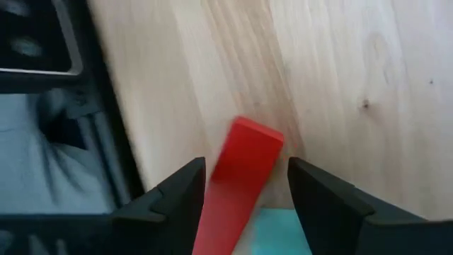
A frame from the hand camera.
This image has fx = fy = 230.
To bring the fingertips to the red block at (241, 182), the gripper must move 3mm left, 5mm down and 7mm back.
